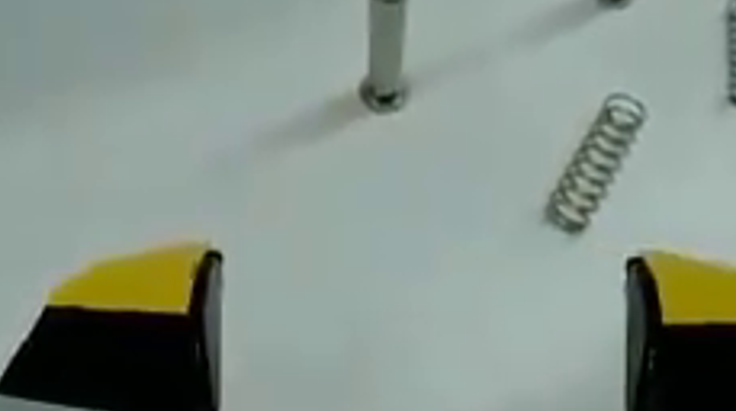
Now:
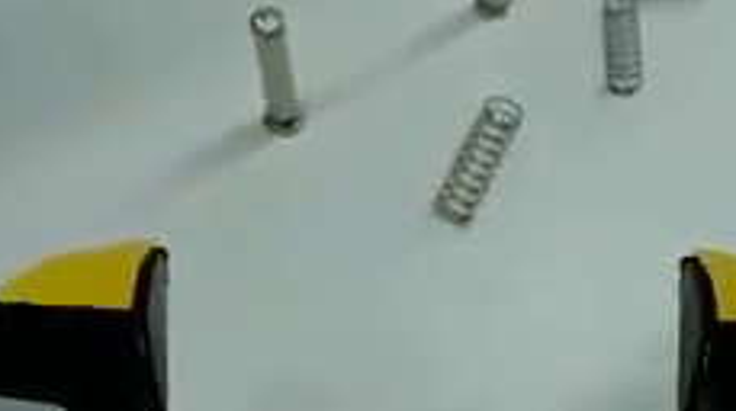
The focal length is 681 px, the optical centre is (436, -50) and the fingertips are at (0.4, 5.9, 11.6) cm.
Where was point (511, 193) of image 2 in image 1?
[627, 203]
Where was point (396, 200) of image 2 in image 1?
[504, 196]
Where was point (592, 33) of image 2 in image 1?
[715, 38]
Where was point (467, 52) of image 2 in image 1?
[585, 42]
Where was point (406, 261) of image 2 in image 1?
[511, 265]
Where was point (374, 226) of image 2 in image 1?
[476, 221]
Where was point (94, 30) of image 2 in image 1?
out of view
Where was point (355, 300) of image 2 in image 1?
[451, 305]
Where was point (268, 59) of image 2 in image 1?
[381, 26]
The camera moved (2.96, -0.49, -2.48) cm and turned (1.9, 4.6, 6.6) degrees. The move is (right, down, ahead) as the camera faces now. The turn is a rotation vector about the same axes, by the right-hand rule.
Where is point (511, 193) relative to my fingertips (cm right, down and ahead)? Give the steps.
Match in image 1: (627, 203)
Lens distortion: too large to triangulate
Estimated depth ≈ 24.2 cm
Right of the camera ≈ 2.8 cm
Down from the camera ≈ 9.1 cm
Offset = (right, down, depth) - fingertips = (2.8, 9.1, 24.2) - (0.4, 5.9, 11.6) = (2.4, 3.2, 12.6) cm
Would the fingertips close on that exact spot? no
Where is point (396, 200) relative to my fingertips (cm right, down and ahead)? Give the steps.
Match in image 1: (504, 196)
Lens distortion: too large to triangulate
Estimated depth ≈ 23.8 cm
Right of the camera ≈ -1.5 cm
Down from the camera ≈ 9.2 cm
Offset = (right, down, depth) - fingertips = (-1.5, 9.2, 23.8) - (0.4, 5.9, 11.6) = (-1.9, 3.3, 12.2) cm
Would the fingertips close on that exact spot? no
